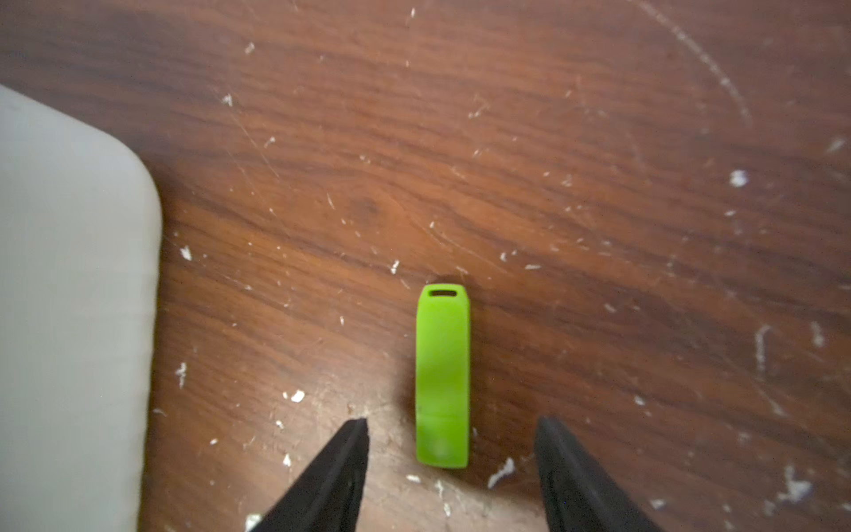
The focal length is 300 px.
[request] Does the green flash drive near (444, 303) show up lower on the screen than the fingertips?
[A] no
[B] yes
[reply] A
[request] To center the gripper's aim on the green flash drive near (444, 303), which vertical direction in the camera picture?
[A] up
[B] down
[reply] A
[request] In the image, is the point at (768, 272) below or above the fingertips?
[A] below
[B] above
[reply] B
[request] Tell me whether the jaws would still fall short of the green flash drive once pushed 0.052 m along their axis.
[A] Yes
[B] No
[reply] B
